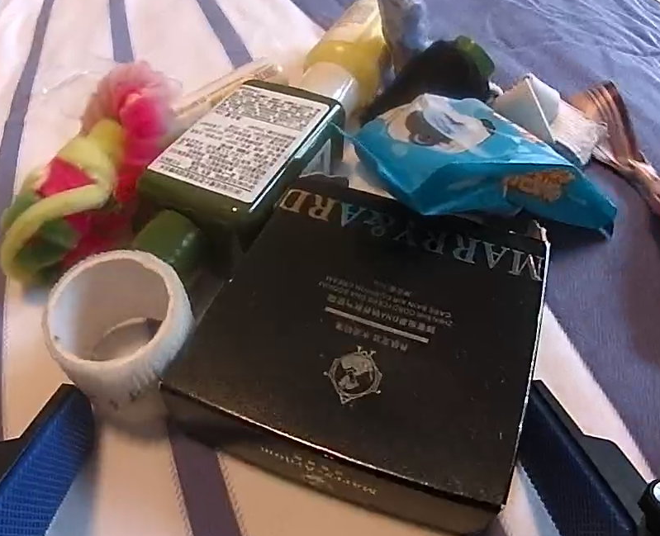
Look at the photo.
Tell me how far into the scene the spot at (x=49, y=16) sits, measured from the camera. A rough figure will do. Reply in plain English.

The camera is separated from the spot at (x=49, y=16) by 10in.

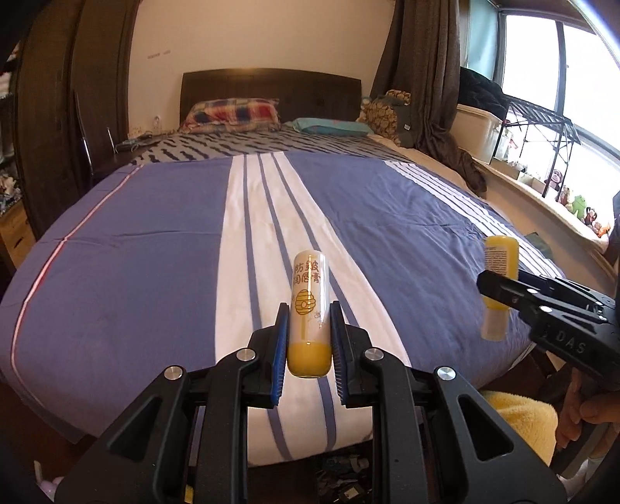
Tell me how far into the scene the spot at (x=495, y=157) sits, measured from the camera. A rough figure will do. Reply in plain English.

The camera is separated from the spot at (x=495, y=157) by 41in.

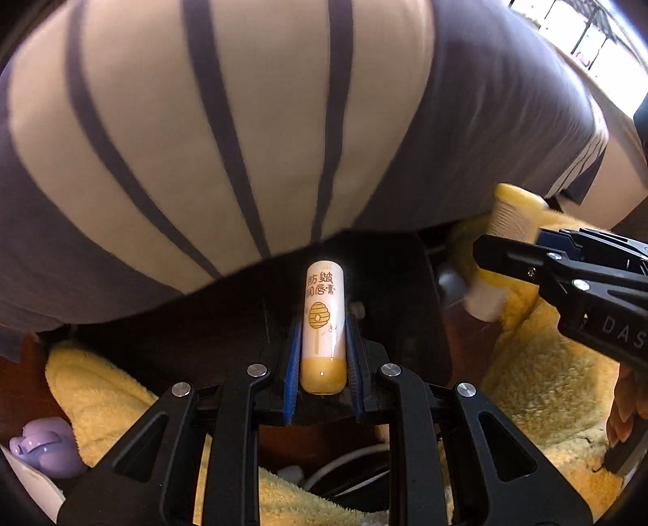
Tell me how far into the scene the spot at (x=129, y=331) sits, measured from the camera. A rough figure will do. Reply in plain English.

The camera is separated from the spot at (x=129, y=331) by 14in.

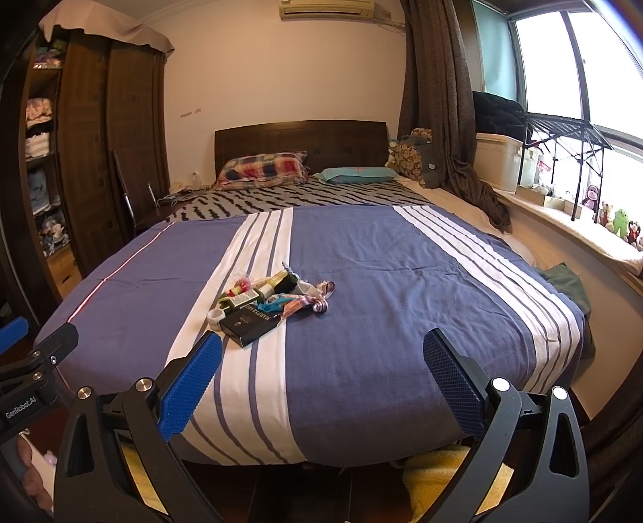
Tell me how far into the scene the spot at (x=158, y=145) sits, measured from the camera. A rough figure will do. Reply in plain English.

The camera is separated from the spot at (x=158, y=145) by 68in.

